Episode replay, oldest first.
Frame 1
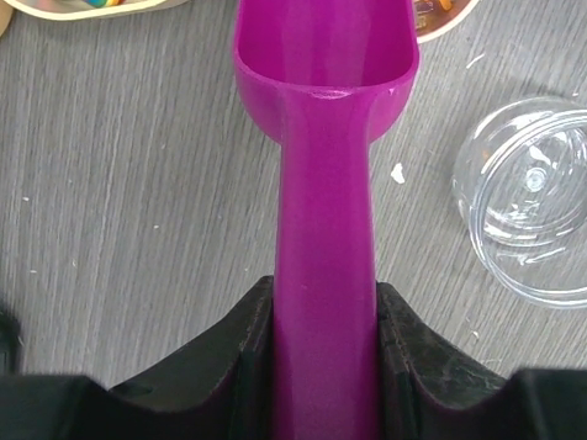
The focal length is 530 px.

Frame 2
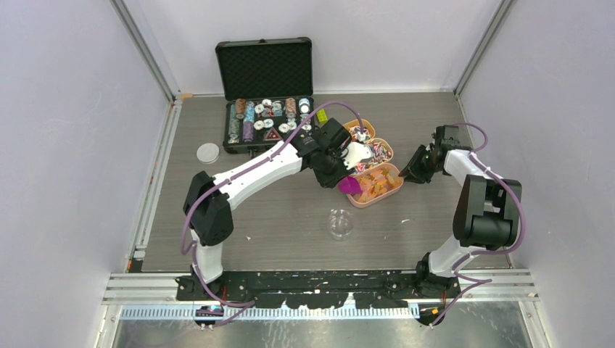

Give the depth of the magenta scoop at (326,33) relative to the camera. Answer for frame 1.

19.8 cm.

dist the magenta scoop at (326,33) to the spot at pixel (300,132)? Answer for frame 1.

7.9 cm.

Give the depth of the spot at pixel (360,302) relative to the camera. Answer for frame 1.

10.9 cm.

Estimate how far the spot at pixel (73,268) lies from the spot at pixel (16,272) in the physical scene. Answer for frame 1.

3.4 cm.

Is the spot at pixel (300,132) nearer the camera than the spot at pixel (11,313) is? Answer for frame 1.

Yes.

